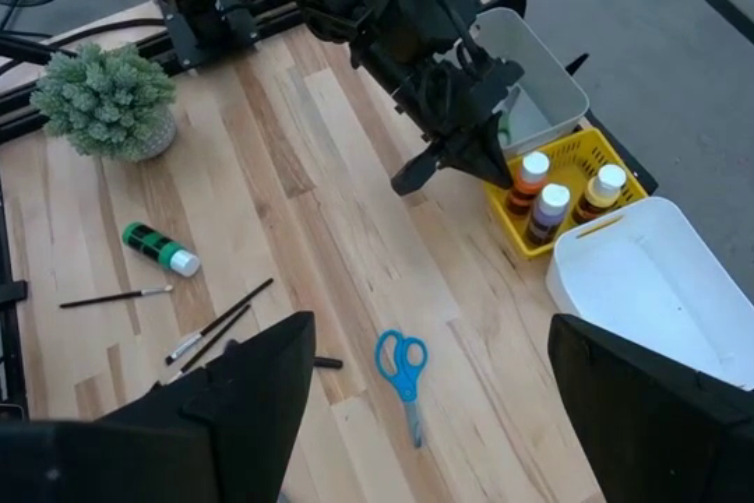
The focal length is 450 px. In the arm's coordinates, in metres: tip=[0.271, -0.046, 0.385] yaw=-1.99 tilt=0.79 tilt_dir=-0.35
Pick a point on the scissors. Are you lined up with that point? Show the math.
Scissors: pixel (405, 377)
Going straight down, the gripper lands at: (431, 429)
Error right in the picture: about -0.026 m
Error up in the picture: about 0.053 m
Picture right, in the arm's axes = (cos(yaw), sin(yaw)) = (cos(-1.99), sin(-1.99)) = (-0.407, -0.913)
Picture up, in the arm's axes = (-sin(yaw), cos(yaw)) = (0.913, -0.407)
Move = error right * picture right + error up * picture up = -0.026 * (-0.407, -0.913) + 0.053 * (0.913, -0.407) = (0.059, 0.002) m
Goal = tip + move = (0.271, -0.046) + (0.059, 0.002) = (0.330, -0.044) m
Distance to move = sqrt(0.059^2 + 0.002^2) = 0.059 m
Lined up (within 0.02 m)? 0.059 >= 0.02, so no
